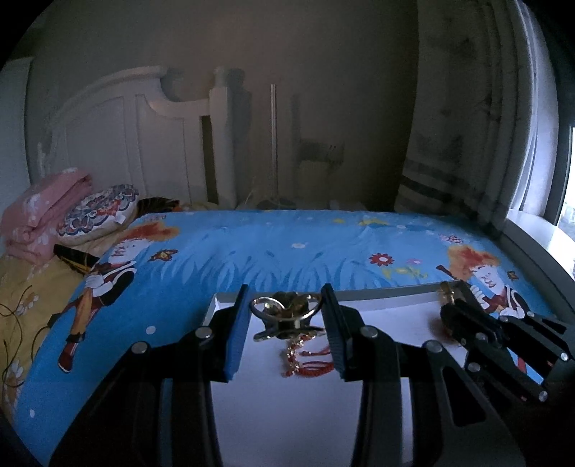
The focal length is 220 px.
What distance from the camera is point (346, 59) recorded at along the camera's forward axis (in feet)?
2.07

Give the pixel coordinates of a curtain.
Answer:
(467,126)

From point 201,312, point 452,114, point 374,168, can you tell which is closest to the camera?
point 201,312

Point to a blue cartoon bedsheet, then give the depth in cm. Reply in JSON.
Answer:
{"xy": [288, 248], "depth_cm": 33.7}

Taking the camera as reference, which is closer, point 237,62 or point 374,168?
point 237,62

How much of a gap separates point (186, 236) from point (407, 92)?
3.107ft

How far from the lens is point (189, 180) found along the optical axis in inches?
33.72

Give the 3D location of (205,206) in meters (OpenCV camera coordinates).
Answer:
(-0.336, -0.125, 0.871)

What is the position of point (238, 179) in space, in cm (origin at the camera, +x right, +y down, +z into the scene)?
(-19.7, -23.6, 87.7)

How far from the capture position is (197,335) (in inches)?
2.67

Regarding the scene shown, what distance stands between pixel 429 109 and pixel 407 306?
0.62 m

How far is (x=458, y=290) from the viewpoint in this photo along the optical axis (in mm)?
210

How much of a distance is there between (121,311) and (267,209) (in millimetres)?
660

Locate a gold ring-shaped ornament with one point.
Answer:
(286, 311)

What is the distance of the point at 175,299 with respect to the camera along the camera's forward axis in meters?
0.24

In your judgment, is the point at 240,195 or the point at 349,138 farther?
the point at 240,195

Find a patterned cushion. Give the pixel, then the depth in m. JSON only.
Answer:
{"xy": [97, 212], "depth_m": 0.511}

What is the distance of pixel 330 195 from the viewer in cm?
91.3

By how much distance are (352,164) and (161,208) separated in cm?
76.7

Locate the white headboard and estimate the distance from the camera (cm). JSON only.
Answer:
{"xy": [126, 137], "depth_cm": 73.4}

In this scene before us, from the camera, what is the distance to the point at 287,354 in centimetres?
17.7

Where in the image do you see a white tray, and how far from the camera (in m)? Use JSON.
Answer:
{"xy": [388, 316], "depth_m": 0.211}

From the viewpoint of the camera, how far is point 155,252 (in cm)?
31.4
